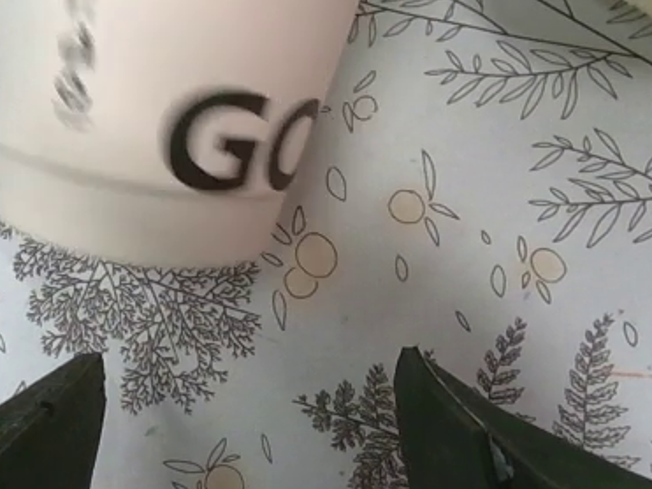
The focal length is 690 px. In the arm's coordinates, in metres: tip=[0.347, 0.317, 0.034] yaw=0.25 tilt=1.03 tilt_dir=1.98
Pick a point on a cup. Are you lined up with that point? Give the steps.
Cup: at (162, 6)
Going straight down, the gripper lands at: (270, 371)
Offset right in the picture ≈ 0.004 m
Offset up in the picture ≈ 0.052 m
Picture right, in the arm's axes = (cos(yaw), sin(yaw)) = (cos(0.25), sin(0.25)) = (0.969, 0.247)
Picture up, in the arm's axes = (-sin(yaw), cos(yaw)) = (-0.247, 0.969)
Move = offset right * picture right + offset up * picture up = 0.004 * (0.969, 0.247) + 0.052 * (-0.247, 0.969) = (-0.009, 0.051) m
Goal = tip + move = (0.347, 0.317) + (-0.009, 0.051) = (0.338, 0.368) m
Distance to move = sqrt((-0.009)^2 + 0.051^2) = 0.052 m
Lined up (within 0.02 m)? 0.052 >= 0.02, so no
